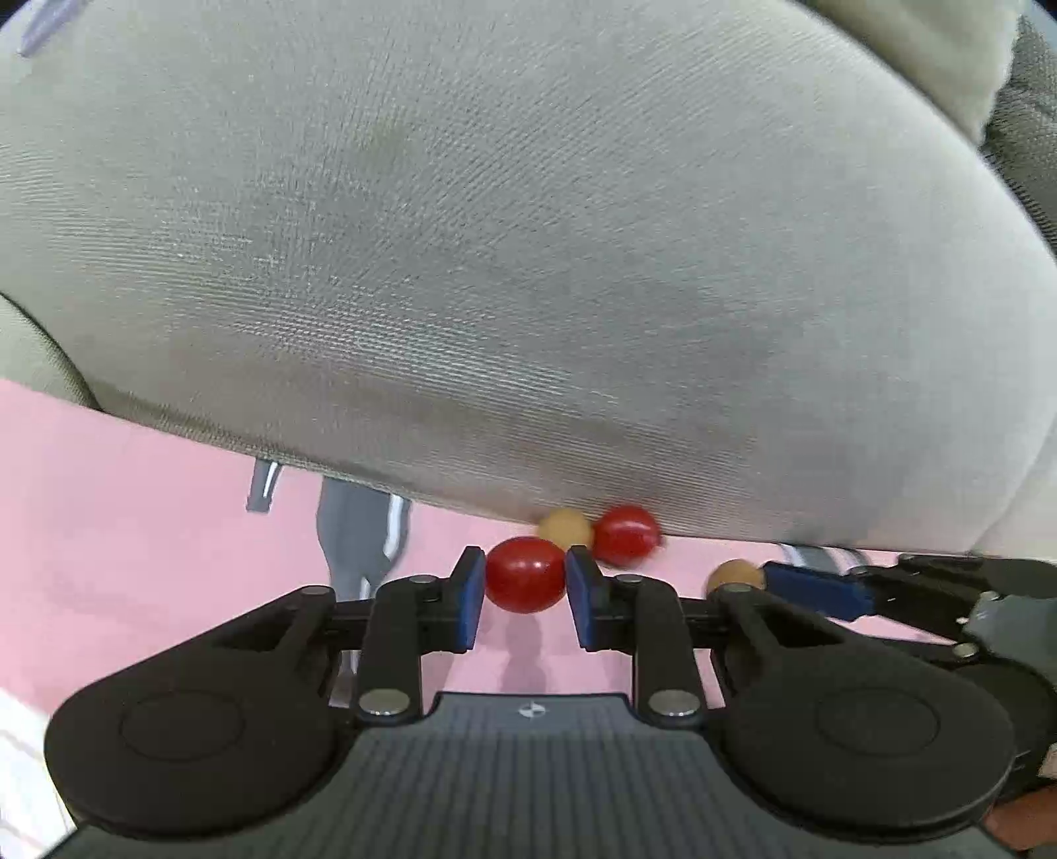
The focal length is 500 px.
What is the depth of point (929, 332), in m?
0.18
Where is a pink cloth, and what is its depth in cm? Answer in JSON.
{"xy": [133, 516], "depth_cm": 14.9}
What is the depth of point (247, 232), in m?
0.14
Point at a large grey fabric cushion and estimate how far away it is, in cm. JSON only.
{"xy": [528, 231], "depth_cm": 15.3}
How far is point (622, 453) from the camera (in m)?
0.21
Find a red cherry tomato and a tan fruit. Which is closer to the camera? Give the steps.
Red cherry tomato: at (524, 573), depth ~ 13.9 cm
Tan fruit: at (562, 526), depth ~ 21.5 cm
Depths: 13.9 < 21.5
Answer: red cherry tomato
